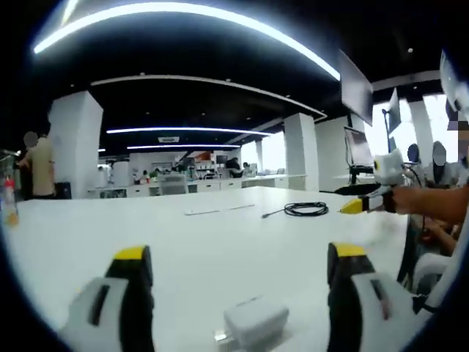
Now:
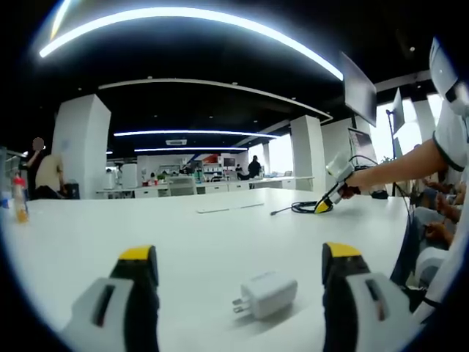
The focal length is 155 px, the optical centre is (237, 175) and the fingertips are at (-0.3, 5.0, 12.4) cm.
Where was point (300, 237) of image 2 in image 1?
[294, 242]
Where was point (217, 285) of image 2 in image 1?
[207, 294]
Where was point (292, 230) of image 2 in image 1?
[285, 234]
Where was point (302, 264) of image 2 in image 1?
[297, 272]
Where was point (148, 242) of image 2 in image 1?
[142, 242]
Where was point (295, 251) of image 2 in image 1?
[290, 258]
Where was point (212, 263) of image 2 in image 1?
[202, 269]
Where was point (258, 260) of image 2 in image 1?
[250, 267]
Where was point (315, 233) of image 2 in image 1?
[310, 237]
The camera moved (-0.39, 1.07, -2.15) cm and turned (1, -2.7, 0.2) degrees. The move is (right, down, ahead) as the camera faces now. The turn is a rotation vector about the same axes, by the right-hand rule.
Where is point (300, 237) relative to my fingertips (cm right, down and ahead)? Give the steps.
Same point in image 1: (294, 242)
Lens distortion: too large to triangulate
Depth: about 28.8 cm
Right of the camera: about 13.1 cm
Down from the camera: about 13.1 cm
Offset = (right, down, depth) - fingertips = (13.1, 13.1, 28.8) - (-0.3, 5.0, 12.4) = (13.4, 8.1, 16.4) cm
Is that point where the fingertips would close? no
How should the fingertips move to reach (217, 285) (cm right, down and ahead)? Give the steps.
Same point in image 1: (207, 294)
Lens distortion: too large to triangulate
Depth: about 15.7 cm
Right of the camera: about -2.6 cm
Down from the camera: about 13.8 cm
Offset = (right, down, depth) - fingertips = (-2.6, 13.8, 15.7) - (-0.3, 5.0, 12.4) = (-2.3, 8.8, 3.3) cm
Is that point where the fingertips would close? no
